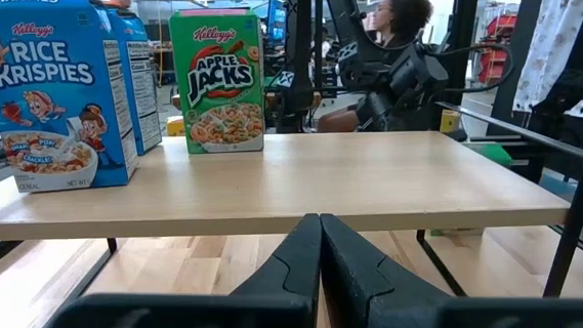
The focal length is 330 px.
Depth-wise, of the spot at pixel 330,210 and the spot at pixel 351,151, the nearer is the spot at pixel 330,210.
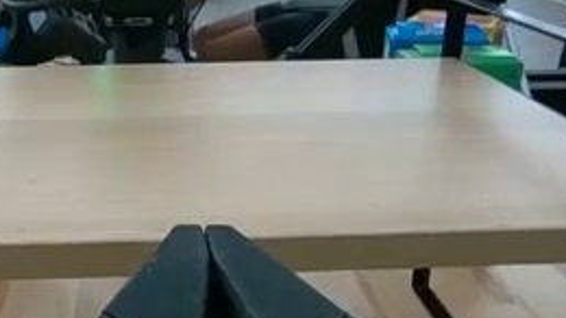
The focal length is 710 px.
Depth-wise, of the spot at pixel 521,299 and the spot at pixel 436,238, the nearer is the spot at pixel 436,238.
